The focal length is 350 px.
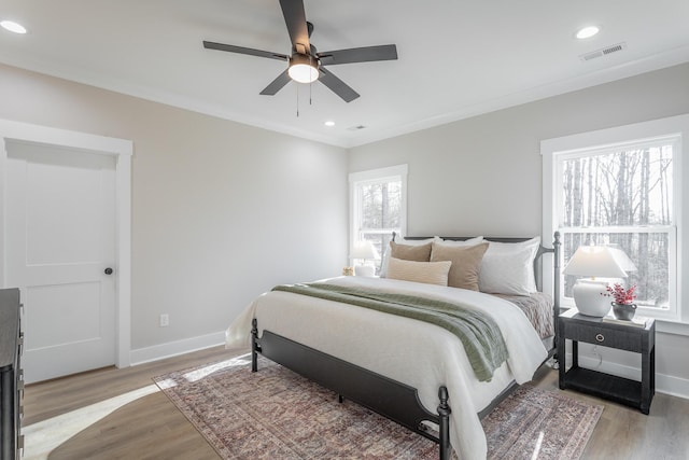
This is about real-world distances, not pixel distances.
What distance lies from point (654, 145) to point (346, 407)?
10.7 feet

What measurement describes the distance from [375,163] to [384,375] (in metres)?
3.50

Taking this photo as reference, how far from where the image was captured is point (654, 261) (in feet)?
9.56

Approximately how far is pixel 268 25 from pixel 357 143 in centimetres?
297

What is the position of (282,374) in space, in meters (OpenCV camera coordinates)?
(-0.55, 1.29, 3.11)

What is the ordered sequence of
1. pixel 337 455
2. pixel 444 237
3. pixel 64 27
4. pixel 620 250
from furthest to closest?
pixel 444 237 > pixel 620 250 > pixel 64 27 > pixel 337 455

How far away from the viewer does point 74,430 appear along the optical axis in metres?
2.25

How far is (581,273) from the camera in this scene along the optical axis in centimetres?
271

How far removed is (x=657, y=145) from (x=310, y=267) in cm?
386

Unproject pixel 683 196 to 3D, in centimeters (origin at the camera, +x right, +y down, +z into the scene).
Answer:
(262, -26, 269)

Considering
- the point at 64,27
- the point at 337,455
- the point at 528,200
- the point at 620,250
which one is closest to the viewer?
the point at 337,455

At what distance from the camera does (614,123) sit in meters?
3.00

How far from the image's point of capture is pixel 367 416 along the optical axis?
7.88 ft

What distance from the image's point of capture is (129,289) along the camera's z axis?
11.0 ft

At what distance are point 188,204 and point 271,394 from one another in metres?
2.16

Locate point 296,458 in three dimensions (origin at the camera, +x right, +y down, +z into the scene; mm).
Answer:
(-272, 1295, 1978)

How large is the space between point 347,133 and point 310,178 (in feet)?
2.70

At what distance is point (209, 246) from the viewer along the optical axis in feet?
12.8

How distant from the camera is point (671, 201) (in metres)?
2.82

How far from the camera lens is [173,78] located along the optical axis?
3.17 m

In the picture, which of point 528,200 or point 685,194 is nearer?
point 685,194

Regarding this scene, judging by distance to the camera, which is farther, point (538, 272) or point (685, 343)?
point (538, 272)

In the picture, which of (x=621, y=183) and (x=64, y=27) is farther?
(x=621, y=183)
